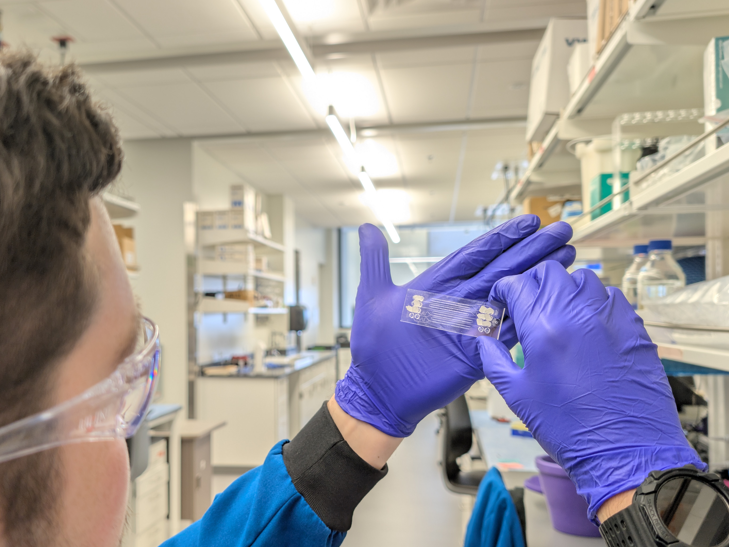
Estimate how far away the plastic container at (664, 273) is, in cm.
181.8
